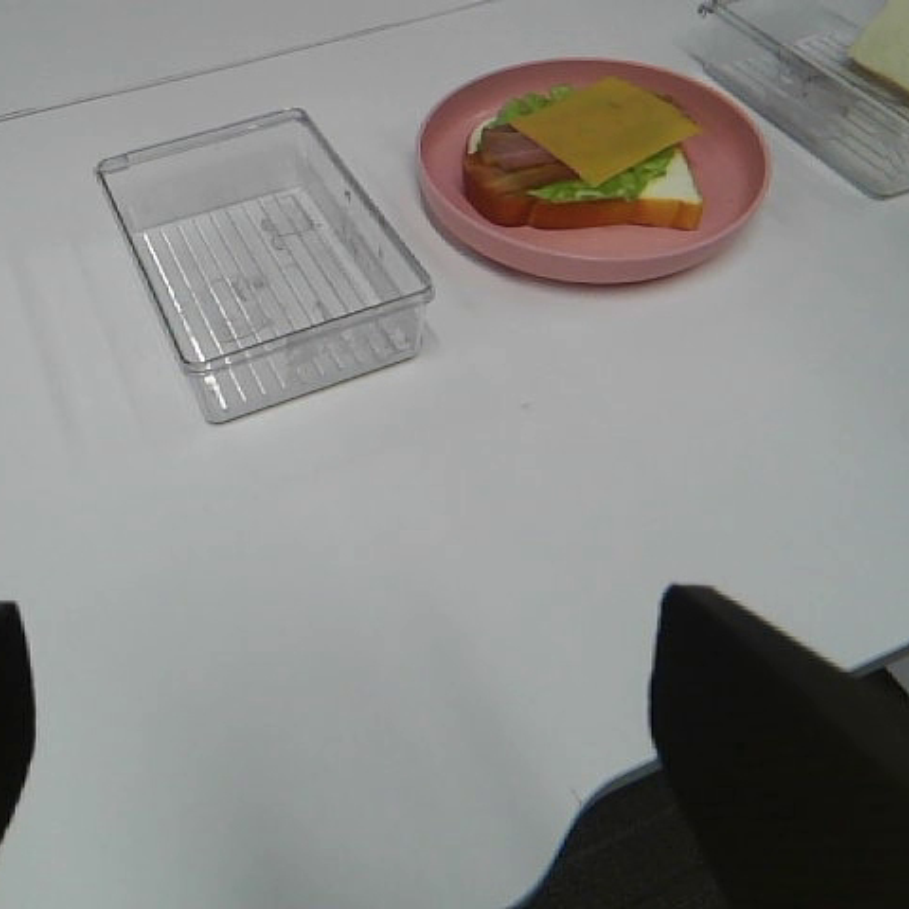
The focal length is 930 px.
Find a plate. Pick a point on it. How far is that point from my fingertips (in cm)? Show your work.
Where the fingertips would meet: at (335, 658), depth ≈ 12.1 cm
Plate: at (728, 152), depth ≈ 58.3 cm
Ahead = object depth - fingertip depth = 58.3 - 12.1 = 46.2 cm
Right of the fingertips ≈ 24.3 cm
Down from the fingertips ≈ -19.3 cm
Total distance = √(ahead² + right² + down²) = √(46.2² + 24.3² + (-19.3)²) = 55.7 cm
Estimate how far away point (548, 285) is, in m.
0.537
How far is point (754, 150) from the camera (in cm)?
56.4
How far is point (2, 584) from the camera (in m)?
0.419
